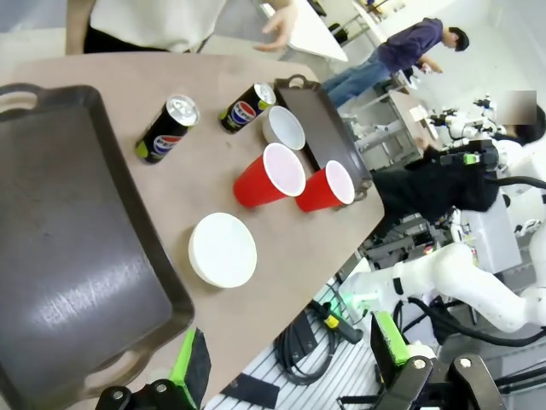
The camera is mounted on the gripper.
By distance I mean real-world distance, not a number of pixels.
(1) Measure how far the spot at x=356, y=333 and the spot at x=43, y=144 are from each other.
Solution: Straight line: 34.7 inches.
(2) The spot at x=465, y=79 vs the spot at x=43, y=144, which is nearer the lens?
Solution: Pretty sure it's the spot at x=43, y=144.
(3) Could you estimate how far the spot at x=146, y=198 is from the camera?
Solution: About 17.0 inches.
(4) Which is closer to the camera if you compare the spot at x=313, y=156 and the spot at x=403, y=376?
Solution: The nearer one is the spot at x=403, y=376.
(5) Work out how far the spot at x=350, y=243 is from the camera's viewpoint.
Solution: That's 31.2 inches.
(6) Where along the depth axis is the spot at x=356, y=333, counting from the camera?
Solution: About 33.2 inches.
